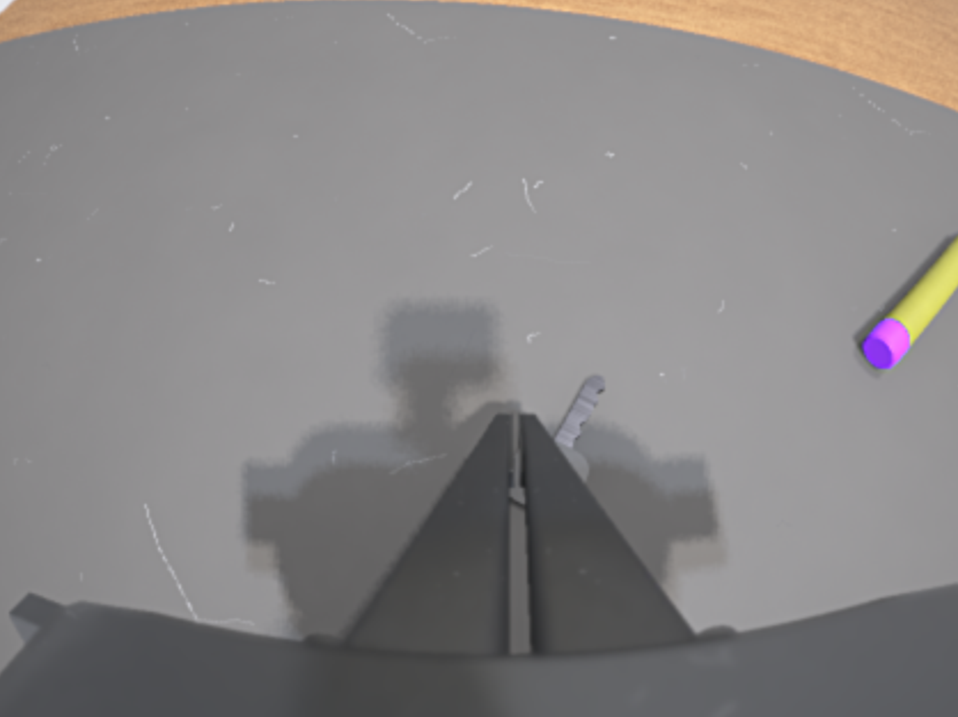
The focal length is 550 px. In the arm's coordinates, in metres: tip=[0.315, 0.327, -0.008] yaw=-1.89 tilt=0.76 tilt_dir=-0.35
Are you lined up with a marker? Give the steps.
Marker: at (924, 301)
Going straight down, the gripper lands at: (513, 447)
Offset right in the image ≈ 0.153 m
Offset up in the image ≈ 0.039 m
Image right, in the arm's axes = (cos(yaw), sin(yaw)) = (cos(-1.89), sin(-1.89)) = (-0.314, -0.949)
Image up, in the arm's axes = (-sin(yaw), cos(yaw)) = (0.949, -0.314)
Move = offset right × image right + offset up × image up = 0.153 × (-0.314, -0.949) + 0.039 × (0.949, -0.314) = (-0.011, -0.157) m
Target = tip + move = (0.315, 0.327) + (-0.011, -0.157) = (0.304, 0.170) m
Distance to move = √((-0.011)² + (-0.157)²) = 0.157 m
Lined up (within 0.02 m)? 0.157 ≥ 0.02, so no
